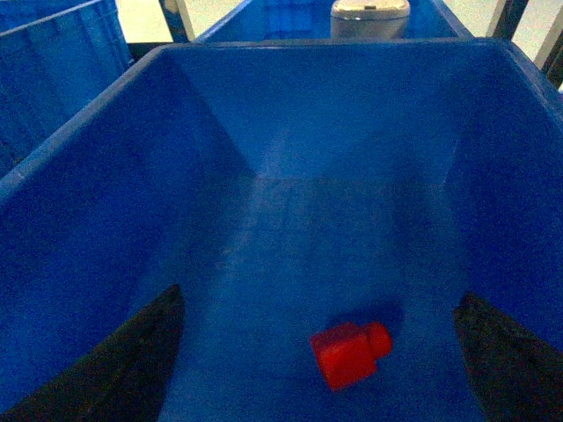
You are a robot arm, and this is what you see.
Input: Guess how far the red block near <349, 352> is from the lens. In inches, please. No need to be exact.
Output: Looks like 10 inches.
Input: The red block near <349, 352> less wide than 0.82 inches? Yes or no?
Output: no
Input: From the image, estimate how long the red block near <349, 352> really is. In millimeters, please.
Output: Somewhere around 61 millimeters.
